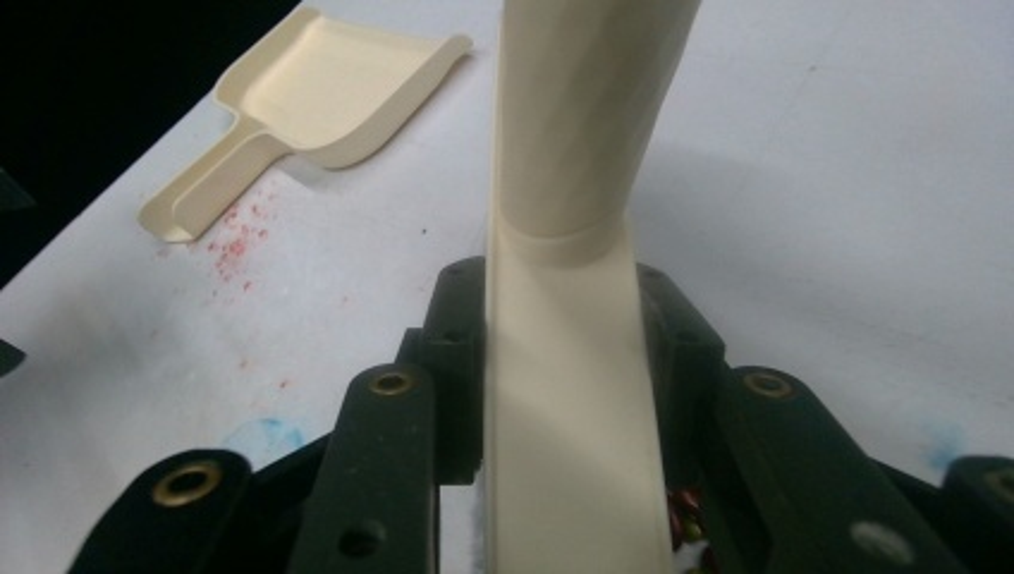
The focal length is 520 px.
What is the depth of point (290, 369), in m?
0.211
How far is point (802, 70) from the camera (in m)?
0.191
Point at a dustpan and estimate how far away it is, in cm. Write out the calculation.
Pixel: (333, 80)
Opposite edges: (172, 240), (380, 32)
Apparent size = sqrt((380 - 172)^2 + (240 - 32)^2) = 294 px
True size: about 17.9 cm
Depth = focal length * true size / apparent size = 520 * 17.9 / 294 = 31.7 cm
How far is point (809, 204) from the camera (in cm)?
16.3
